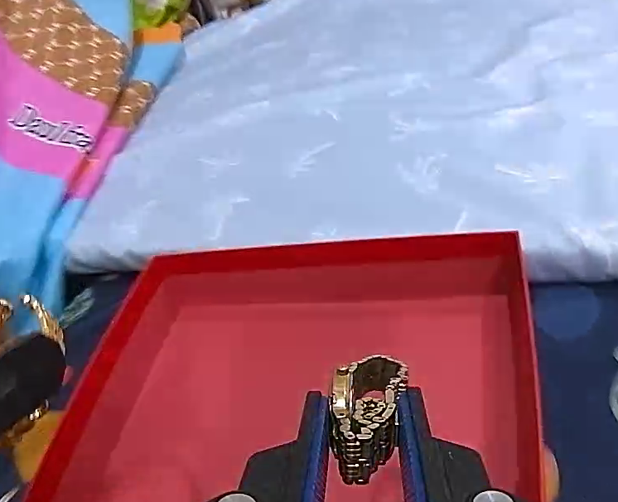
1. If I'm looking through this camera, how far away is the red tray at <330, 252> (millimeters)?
about 314 millimetres
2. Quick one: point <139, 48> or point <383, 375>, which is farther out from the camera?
point <139, 48>
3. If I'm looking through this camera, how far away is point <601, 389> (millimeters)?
about 229 millimetres
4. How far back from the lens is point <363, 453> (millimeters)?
about 114 millimetres
